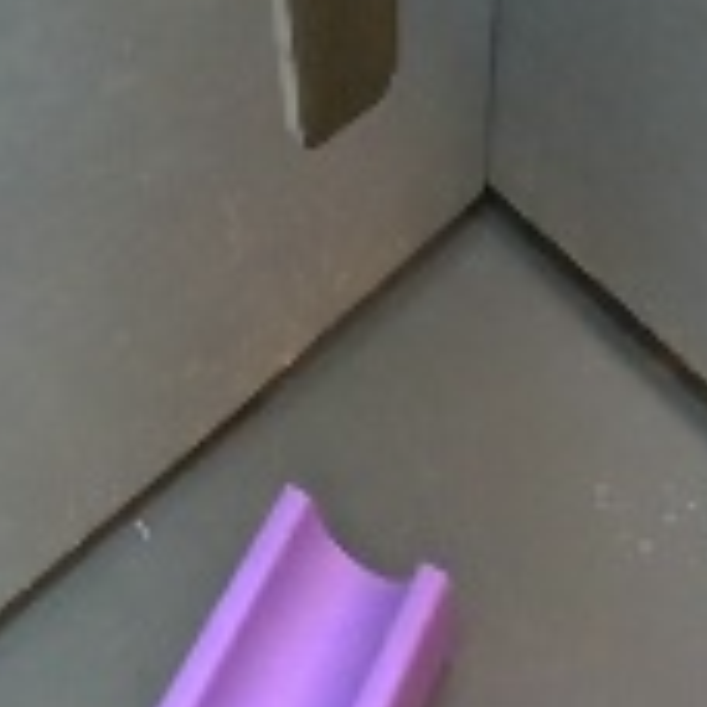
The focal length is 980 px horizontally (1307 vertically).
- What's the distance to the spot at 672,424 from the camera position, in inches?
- Approximately 13.8 in
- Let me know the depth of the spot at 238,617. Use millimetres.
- Approximately 285 mm
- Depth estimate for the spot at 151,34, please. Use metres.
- Approximately 0.353 m
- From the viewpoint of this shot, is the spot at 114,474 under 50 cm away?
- Yes
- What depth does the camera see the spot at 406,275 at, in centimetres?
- Approximately 39.9 cm
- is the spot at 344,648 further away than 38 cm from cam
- No
